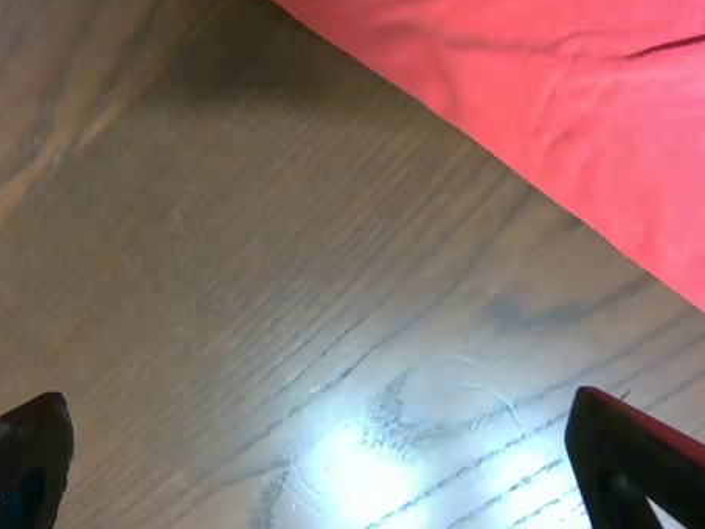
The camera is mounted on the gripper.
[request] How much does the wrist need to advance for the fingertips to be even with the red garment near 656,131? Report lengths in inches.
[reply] 5.6 in
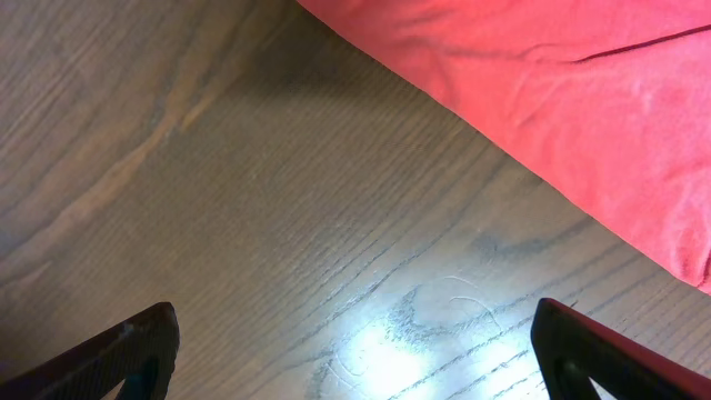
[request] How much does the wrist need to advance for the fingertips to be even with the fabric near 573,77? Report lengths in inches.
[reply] 5.9 in
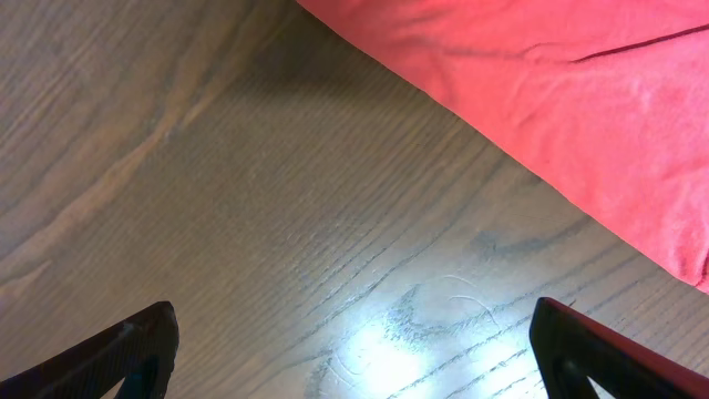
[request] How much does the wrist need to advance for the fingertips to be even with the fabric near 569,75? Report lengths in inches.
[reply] 5.9 in
